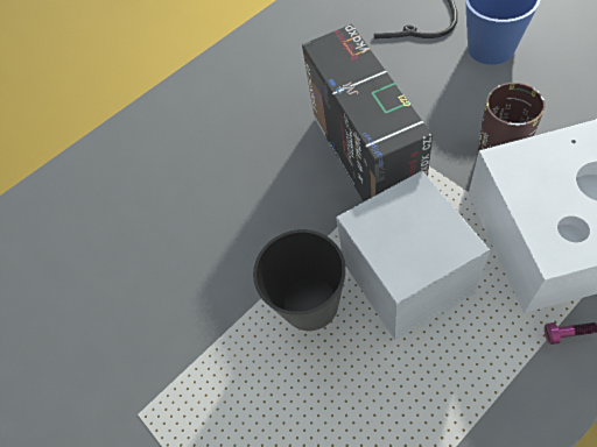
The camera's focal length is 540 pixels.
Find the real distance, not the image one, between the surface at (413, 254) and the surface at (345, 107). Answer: 154 mm
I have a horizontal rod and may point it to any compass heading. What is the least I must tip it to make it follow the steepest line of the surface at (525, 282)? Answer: 90 deg
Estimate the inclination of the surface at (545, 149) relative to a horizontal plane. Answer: 0 deg
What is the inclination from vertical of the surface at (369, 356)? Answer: 90 deg
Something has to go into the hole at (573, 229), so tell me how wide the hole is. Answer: 26 mm
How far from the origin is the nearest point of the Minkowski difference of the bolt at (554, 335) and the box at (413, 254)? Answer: 66 mm
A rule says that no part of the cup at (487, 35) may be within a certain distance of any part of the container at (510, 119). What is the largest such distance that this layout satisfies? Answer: 97 mm
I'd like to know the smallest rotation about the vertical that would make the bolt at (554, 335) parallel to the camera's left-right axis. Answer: 6 deg
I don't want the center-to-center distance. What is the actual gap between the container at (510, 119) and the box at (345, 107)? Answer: 74 mm
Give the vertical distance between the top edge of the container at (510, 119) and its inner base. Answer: 77 mm
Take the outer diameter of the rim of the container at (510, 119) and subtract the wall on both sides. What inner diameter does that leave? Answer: 50 mm
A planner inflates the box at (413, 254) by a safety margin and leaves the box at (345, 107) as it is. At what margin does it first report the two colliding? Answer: 16 mm
